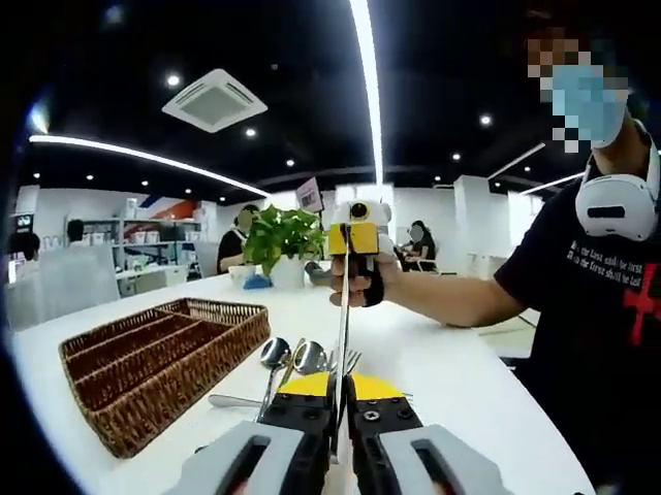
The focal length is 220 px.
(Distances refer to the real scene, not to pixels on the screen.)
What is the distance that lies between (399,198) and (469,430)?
4.486 metres

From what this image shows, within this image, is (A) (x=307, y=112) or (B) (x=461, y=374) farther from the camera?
(A) (x=307, y=112)

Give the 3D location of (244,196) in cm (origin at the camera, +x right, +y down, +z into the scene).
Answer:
(-223.3, -157.3, 444.1)

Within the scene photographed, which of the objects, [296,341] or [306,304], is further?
[306,304]

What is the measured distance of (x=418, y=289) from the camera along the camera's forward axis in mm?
334

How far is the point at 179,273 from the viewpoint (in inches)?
85.32

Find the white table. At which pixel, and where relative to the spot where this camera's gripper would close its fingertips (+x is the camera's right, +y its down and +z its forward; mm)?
[454, 361], offset (148, 74, 112)

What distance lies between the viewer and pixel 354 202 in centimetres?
28.6

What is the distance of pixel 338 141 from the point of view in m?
2.908

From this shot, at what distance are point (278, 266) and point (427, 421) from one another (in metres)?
0.703

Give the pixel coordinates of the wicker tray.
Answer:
[155,361]

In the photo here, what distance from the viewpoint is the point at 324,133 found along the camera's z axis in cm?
266.5

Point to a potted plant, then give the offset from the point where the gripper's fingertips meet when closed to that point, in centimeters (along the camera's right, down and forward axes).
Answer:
(280,242), offset (-20.8, -12.7, 59.4)

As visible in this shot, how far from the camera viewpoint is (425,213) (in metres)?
4.096

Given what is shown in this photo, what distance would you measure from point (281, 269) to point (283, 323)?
385 mm

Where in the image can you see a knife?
[342, 309]

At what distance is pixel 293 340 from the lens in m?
0.322

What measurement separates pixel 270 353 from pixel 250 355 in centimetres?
3.3

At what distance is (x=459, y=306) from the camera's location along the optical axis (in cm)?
32.7

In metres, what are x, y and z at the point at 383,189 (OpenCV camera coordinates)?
(0.848, -1.568, 4.246)

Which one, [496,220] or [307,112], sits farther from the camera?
[496,220]
